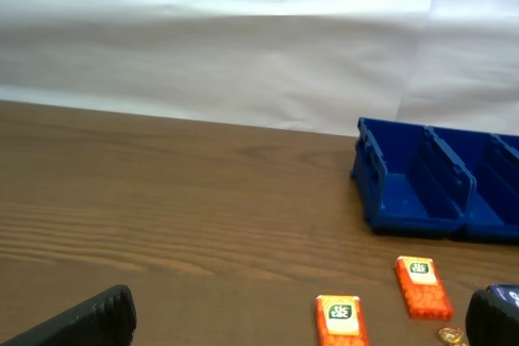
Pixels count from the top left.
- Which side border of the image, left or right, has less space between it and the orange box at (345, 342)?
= right
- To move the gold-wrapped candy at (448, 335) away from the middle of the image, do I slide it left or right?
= right
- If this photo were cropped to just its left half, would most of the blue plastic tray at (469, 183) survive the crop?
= no
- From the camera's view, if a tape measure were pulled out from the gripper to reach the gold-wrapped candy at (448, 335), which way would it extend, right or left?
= right
